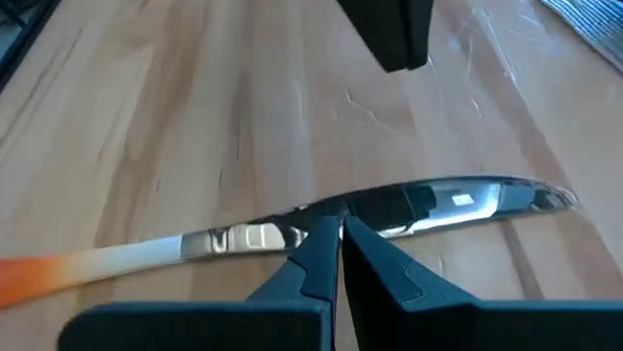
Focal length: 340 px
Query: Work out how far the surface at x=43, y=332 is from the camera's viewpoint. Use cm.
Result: It's about 12 cm away.
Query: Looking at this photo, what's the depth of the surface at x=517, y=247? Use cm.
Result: Looks like 11 cm.
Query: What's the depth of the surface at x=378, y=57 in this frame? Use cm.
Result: Roughly 11 cm from the viewpoint.
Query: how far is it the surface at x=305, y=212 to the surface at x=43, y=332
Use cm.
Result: It's about 10 cm.
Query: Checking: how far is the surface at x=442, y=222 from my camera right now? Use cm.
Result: The camera is 11 cm from the surface at x=442, y=222.
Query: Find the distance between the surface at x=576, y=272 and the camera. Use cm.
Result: Its depth is about 10 cm.
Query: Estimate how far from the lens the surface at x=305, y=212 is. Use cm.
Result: Roughly 12 cm.
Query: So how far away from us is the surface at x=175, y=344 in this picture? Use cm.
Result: Estimated at 3 cm.
